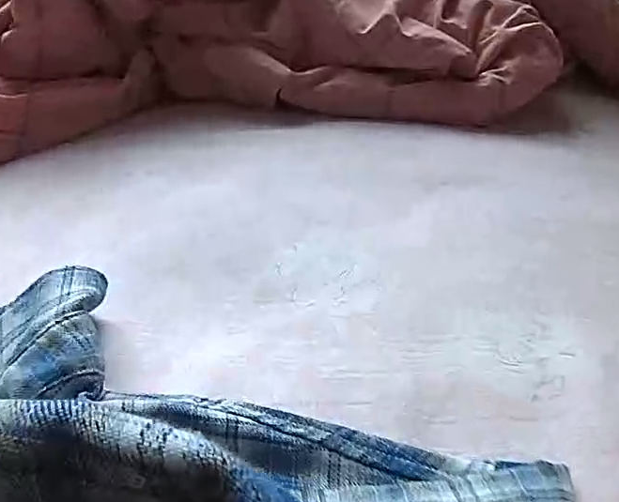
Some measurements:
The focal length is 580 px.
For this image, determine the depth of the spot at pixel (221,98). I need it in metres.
0.597 m
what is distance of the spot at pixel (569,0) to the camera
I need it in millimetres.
710 mm
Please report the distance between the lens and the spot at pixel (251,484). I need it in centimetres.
8.5 cm
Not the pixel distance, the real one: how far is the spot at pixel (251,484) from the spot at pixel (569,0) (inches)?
32.8 in
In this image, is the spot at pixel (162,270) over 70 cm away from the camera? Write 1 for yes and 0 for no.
0
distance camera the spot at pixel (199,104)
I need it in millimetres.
600 mm
